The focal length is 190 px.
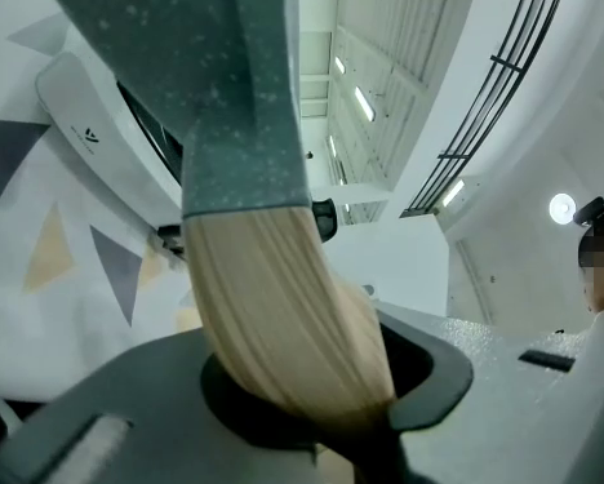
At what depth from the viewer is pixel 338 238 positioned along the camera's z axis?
334.4cm

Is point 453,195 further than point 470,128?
Yes

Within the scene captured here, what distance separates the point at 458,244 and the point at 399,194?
3978mm

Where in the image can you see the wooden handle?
(287, 307)

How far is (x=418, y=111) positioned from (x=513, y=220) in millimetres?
3644

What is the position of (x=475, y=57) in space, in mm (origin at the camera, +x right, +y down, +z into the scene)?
(1441, -1561, 787)

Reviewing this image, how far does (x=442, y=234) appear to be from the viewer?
127.04 inches

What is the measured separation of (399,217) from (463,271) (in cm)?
356.5

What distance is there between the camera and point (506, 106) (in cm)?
122.7

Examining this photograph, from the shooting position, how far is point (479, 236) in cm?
393.1

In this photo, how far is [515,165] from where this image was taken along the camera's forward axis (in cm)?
206.4

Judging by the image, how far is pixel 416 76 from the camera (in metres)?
1.64

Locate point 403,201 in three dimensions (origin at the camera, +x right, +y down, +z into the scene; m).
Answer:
(1.635, -0.624, 2.829)

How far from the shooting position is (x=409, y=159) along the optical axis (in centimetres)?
200.1

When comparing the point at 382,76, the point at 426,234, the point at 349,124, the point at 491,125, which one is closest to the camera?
the point at 491,125

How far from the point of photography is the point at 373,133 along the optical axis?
332.6 cm

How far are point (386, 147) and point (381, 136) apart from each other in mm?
296
